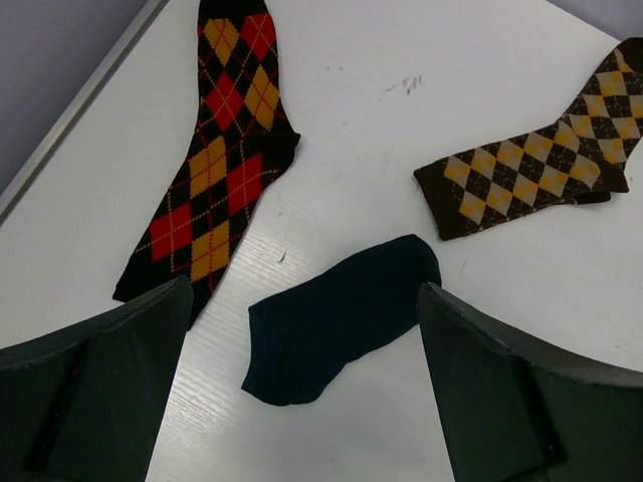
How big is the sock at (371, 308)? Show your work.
Real span ≈ 18.1 cm
Edges: (248, 370), (439, 275)
Span in the image = √((439 - 248)² + (370 - 275)²) = 213 px
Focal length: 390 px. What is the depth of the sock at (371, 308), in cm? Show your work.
Depth = focal length × real span / span in the image = 390 × 18.1 / 213 = 33.1 cm
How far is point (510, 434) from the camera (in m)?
0.077
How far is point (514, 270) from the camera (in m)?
0.367
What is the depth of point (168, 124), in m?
0.358
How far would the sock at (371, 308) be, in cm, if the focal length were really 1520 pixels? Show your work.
Depth = focal length × real span / span in the image = 1520 × 18.1 / 213 = 129.2 cm
